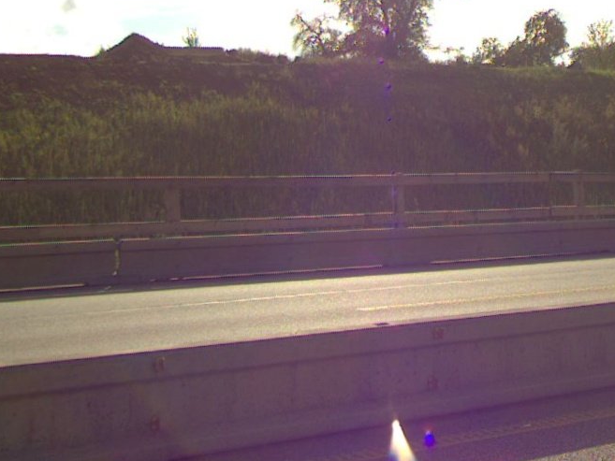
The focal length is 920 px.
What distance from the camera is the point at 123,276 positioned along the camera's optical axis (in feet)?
37.5

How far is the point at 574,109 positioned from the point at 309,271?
5089cm

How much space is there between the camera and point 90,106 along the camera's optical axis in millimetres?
45964

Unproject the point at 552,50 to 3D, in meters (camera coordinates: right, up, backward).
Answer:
(20.56, 14.47, -74.77)

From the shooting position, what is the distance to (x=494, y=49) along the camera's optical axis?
73402 millimetres

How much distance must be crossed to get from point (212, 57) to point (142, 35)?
455 cm

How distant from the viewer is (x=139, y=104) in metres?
46.4

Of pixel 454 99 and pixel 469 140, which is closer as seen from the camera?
pixel 469 140

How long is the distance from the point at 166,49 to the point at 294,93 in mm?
8187

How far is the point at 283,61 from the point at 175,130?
10.7m

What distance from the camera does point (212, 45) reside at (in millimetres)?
55095

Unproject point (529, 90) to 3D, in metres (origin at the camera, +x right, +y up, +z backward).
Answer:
(14.71, 8.90, -59.54)

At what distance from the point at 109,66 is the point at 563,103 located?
2816 cm

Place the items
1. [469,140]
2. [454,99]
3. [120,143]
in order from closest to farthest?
[120,143]
[469,140]
[454,99]

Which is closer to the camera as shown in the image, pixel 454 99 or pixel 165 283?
pixel 165 283

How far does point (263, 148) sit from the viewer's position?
1827 inches

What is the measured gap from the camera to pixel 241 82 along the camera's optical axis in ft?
169

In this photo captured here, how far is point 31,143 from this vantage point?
138 ft

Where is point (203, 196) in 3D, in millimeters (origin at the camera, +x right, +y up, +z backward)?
(-4528, 1499, -41401)

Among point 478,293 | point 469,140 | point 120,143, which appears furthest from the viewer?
point 469,140

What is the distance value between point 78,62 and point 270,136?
36.9ft

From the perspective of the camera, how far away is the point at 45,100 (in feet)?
149

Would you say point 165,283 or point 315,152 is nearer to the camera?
point 165,283
